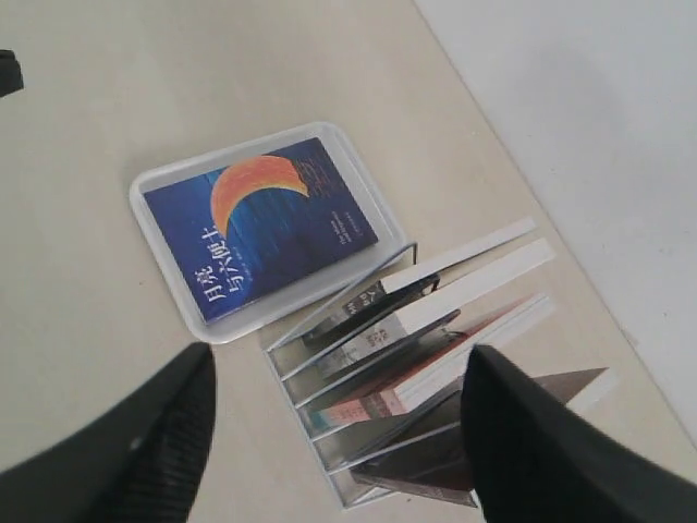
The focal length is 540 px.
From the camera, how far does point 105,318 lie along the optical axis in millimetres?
494

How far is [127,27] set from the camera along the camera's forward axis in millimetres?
628

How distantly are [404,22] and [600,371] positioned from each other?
1.866 feet

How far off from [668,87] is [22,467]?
60.8 centimetres

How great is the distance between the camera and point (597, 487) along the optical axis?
6.8 cm

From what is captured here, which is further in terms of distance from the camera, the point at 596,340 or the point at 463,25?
the point at 463,25

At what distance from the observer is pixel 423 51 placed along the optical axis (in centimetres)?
76.2

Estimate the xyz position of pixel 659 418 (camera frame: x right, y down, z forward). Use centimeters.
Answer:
(36.4, 21.0, 63.0)

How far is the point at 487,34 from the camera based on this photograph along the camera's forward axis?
27.59 inches

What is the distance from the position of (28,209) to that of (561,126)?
58.5cm

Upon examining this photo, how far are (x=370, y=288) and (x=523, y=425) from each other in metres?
0.29

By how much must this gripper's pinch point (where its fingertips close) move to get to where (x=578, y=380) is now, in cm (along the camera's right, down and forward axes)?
(17.1, 7.2, 27.6)

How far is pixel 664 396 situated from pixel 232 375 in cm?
50.8

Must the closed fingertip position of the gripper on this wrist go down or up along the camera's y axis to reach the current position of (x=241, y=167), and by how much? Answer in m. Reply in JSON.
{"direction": "up", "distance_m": 0.110}

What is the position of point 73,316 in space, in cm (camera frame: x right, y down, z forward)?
(-24.6, 7.0, 48.7)

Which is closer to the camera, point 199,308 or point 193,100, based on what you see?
point 199,308

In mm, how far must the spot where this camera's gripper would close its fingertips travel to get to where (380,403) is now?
250

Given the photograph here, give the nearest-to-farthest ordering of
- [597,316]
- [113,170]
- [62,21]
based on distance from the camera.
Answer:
[113,170] → [62,21] → [597,316]

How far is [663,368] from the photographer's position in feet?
2.08

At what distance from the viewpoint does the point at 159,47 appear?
2.066 ft

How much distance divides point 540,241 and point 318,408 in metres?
0.26

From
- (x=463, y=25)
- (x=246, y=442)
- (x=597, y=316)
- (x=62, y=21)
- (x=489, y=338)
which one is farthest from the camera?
(x=463, y=25)

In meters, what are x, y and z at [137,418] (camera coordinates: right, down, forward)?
(-0.032, 0.028, 0.083)

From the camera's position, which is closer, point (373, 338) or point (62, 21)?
point (373, 338)

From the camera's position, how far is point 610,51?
0.57 m

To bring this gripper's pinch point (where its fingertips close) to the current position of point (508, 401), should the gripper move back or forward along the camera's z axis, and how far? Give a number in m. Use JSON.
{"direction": "back", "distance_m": 0.025}

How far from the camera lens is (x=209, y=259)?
20.91 inches
